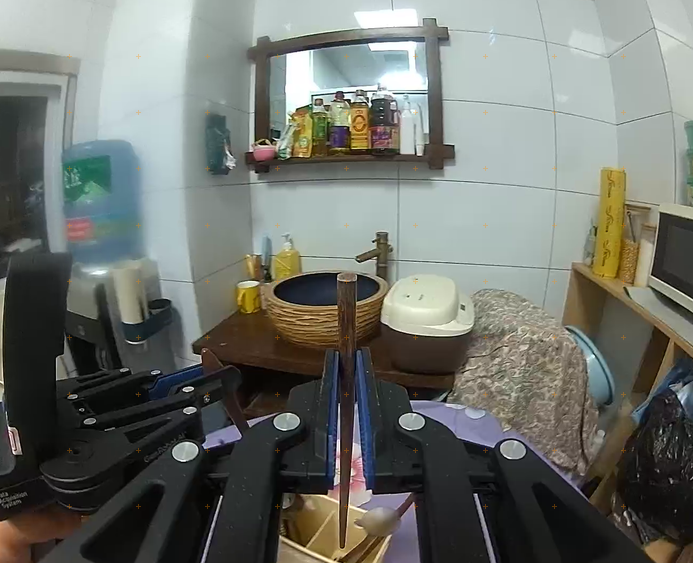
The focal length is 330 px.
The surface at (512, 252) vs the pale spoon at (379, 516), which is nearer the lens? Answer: The pale spoon at (379, 516)
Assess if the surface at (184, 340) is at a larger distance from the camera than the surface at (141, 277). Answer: Yep
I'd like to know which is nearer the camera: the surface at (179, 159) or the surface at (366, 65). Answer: The surface at (179, 159)
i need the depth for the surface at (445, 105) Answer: 1002 mm
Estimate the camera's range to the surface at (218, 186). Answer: 1047 mm
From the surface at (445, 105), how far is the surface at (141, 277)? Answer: 1136 mm
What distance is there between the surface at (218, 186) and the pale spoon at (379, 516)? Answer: 1080 mm
